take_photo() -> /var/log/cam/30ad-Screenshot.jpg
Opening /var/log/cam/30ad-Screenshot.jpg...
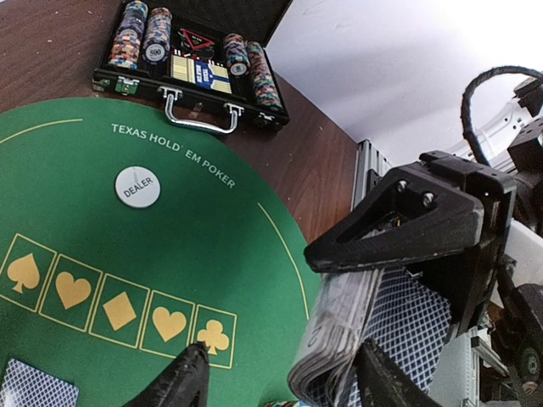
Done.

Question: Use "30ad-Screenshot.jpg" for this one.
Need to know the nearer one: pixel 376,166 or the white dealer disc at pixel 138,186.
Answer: The white dealer disc at pixel 138,186.

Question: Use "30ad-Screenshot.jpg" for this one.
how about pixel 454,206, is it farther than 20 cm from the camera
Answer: No.

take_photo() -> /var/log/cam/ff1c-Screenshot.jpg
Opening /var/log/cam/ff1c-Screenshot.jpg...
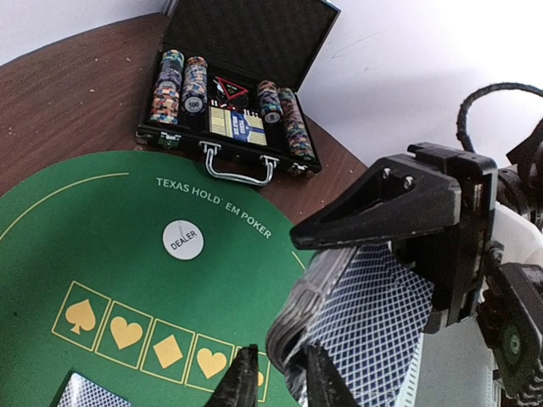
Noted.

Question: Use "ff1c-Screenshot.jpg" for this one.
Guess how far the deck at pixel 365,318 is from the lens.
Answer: 11.5 cm.

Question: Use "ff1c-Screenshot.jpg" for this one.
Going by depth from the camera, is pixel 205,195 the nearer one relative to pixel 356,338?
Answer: No.

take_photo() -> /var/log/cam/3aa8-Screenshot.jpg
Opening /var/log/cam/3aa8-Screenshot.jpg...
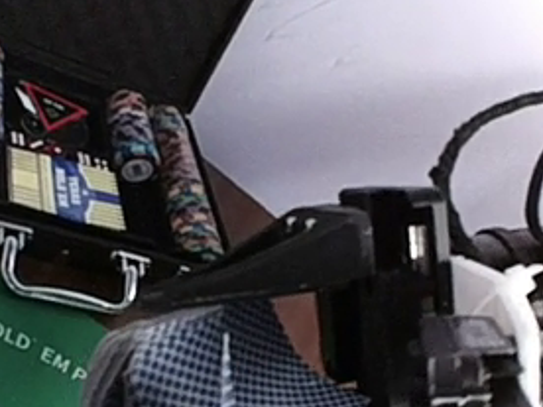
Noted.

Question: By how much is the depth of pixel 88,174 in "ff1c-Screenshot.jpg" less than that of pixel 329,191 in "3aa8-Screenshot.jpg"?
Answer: 44.8 cm.

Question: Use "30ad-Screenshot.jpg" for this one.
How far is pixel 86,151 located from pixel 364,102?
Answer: 56.9 cm.

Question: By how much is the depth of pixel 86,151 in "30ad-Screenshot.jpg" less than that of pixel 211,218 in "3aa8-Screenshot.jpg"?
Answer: 29.9 cm.

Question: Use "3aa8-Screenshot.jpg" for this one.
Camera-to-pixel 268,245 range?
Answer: 24.4 cm.

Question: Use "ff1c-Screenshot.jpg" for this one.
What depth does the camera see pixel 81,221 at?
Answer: 25.0 cm.

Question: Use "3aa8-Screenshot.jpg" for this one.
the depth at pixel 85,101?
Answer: 57.4 cm.

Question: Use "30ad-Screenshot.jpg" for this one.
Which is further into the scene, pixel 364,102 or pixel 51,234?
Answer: Pixel 364,102.

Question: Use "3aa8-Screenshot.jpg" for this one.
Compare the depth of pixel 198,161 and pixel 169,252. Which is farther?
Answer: Pixel 198,161.

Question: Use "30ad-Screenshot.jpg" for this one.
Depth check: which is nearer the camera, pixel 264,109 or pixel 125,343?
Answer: Pixel 125,343.

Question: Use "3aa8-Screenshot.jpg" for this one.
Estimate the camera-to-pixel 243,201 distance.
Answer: 68.4 cm.

